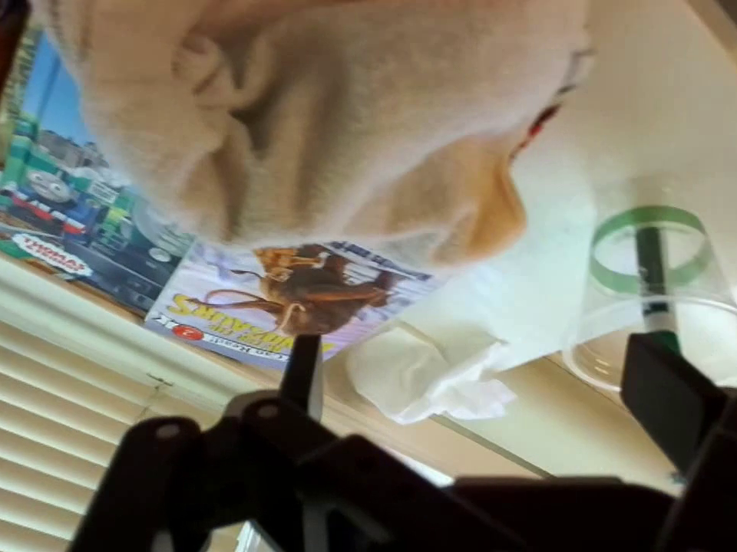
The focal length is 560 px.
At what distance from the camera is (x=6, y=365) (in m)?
0.460

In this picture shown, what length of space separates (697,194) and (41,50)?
36.8 cm

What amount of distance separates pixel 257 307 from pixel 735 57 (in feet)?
1.043

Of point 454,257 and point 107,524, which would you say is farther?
point 454,257

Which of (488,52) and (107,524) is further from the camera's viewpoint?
(488,52)

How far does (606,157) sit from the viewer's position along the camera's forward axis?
12.82 inches

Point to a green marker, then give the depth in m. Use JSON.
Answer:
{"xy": [659, 268], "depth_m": 0.339}

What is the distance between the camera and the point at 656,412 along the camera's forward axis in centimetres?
14.2

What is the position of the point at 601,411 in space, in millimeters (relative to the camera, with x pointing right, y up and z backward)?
(251, -146, -605)

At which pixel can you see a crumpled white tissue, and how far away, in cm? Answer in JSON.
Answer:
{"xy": [421, 376], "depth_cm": 53.0}

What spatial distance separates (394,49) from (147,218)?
0.783 feet

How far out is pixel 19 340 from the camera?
0.472 m

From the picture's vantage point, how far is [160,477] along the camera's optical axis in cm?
9.4

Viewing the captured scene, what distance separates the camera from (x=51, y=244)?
16.62 inches

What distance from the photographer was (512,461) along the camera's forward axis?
2.289 ft

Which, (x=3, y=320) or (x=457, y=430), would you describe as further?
(x=457, y=430)

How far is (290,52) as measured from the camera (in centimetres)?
20.5

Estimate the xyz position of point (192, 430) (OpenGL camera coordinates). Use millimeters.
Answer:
(-34, -30, -108)

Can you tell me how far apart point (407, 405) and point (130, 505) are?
0.470 m
